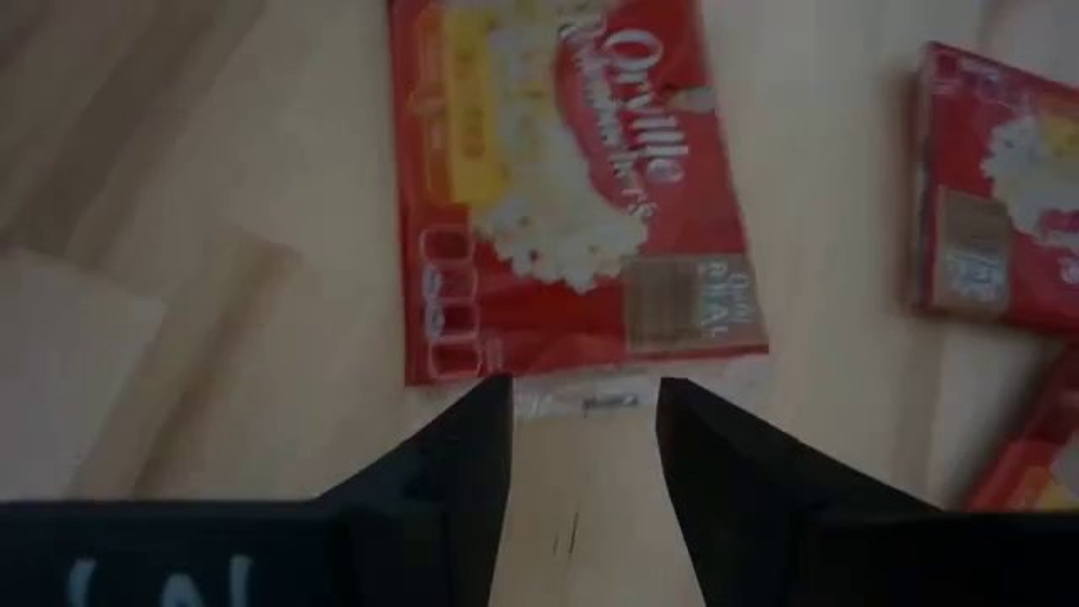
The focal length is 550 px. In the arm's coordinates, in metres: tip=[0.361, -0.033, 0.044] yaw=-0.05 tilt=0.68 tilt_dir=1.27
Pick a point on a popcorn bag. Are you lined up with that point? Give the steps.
Popcorn bag: at (575, 260)
Spot straight below the gripper: (543, 427)
Gap right in the image: about 0.005 m
Gap up in the image: about 0.044 m
Image right, in the arm's axes = (cos(yaw), sin(yaw)) = (cos(-0.05), sin(-0.05)) = (0.999, -0.050)
Image up, in the arm's axes = (-sin(yaw), cos(yaw)) = (0.050, 0.999)
Move = gap right * image right + gap up * image up = 0.005 * (0.999, -0.050) + 0.044 * (0.050, 0.999) = (0.007, 0.044) m
Target = tip + move = (0.361, -0.033) + (0.007, 0.044) = (0.368, 0.011) m
Distance to move = sqrt(0.007^2 + 0.044^2) = 0.045 m
Lined up (within 0.02 m)? 0.045 >= 0.02, so no
